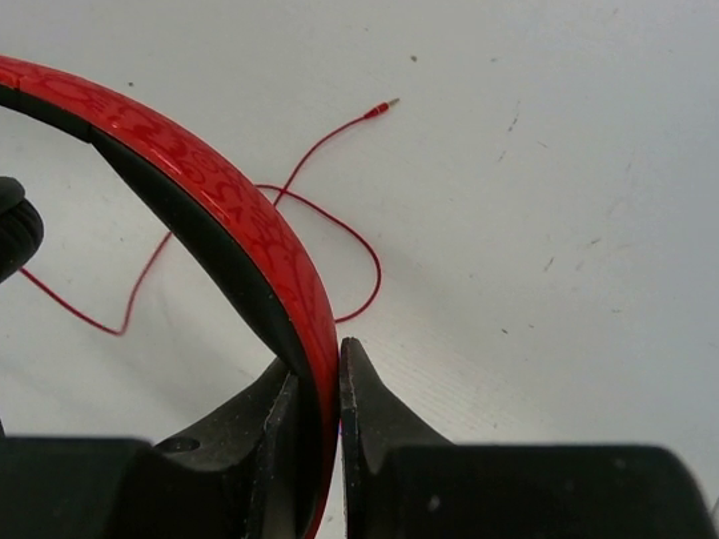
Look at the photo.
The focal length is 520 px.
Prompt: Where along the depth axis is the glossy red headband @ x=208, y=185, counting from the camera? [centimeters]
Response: 10.4 centimeters

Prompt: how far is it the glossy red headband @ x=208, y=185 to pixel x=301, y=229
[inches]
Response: 13.5 inches

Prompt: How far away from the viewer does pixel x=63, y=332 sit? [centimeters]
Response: 42.3 centimeters

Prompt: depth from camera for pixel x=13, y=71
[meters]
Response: 0.104 meters

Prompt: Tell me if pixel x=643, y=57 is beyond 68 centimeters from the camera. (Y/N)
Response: N

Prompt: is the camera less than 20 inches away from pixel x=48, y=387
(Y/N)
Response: Y

